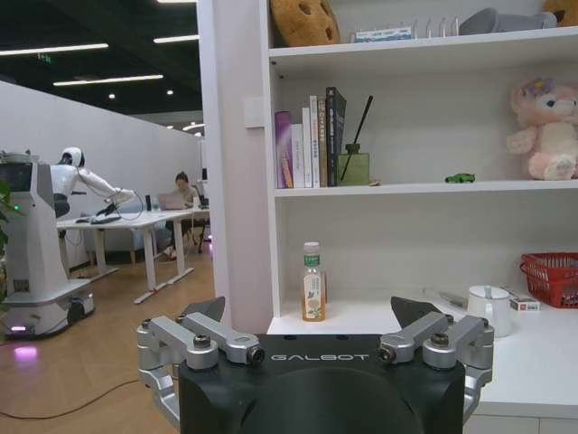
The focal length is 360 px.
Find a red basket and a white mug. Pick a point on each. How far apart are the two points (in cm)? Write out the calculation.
Red basket: pixel (551, 271), depth: about 92.8 cm
White mug: pixel (489, 302), depth: about 78.7 cm
Offset across the image: about 24.8 cm
Depth offset = 92.8 - 78.7 = 14.1 cm
Distance = sqrt(offset across the image^2 + depth offset^2) = sqrt(24.8^2 + 14.1^2) = 28.5 cm
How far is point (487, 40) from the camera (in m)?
0.802
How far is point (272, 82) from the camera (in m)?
0.902
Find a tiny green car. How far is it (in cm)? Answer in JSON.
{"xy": [458, 178], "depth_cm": 91.5}
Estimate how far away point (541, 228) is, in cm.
107.3
